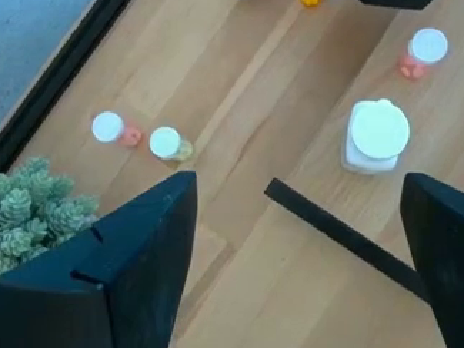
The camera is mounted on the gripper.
Q1. Which side of the plant do I nudge, left or right, so it ends up farther from the middle of the image?
[A] right [B] left
A1. A

Q2. If this image were projected onto a thin screen and watched from in front of the screen, would the white cap at x=381, y=130 appear to the right or left of the plant?
[A] right [B] left
A2. A

Q3. To slide the white cap at x=381, y=130 to the horizontal centre of the photo, which way should it move, right or left?
[A] left [B] right
A3. A

